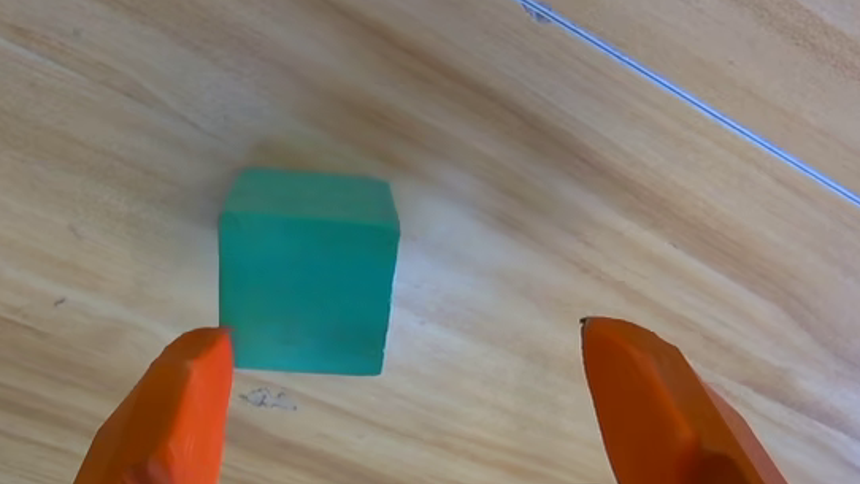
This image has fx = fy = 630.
Determine whether the green cube @ column 307, row 270 is narrower than 2 cm. Reply YES or NO. Answer null if you can't see it. NO.
